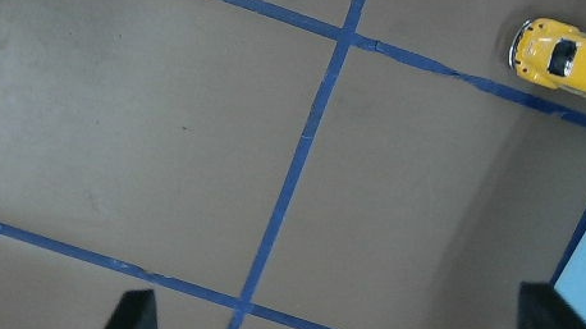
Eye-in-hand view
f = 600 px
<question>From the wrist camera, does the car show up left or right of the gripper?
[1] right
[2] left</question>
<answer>[1] right</answer>
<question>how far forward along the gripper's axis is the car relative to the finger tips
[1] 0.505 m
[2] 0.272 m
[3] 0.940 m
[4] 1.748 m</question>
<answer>[2] 0.272 m</answer>
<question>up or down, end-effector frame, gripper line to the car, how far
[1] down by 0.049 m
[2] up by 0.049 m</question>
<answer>[2] up by 0.049 m</answer>
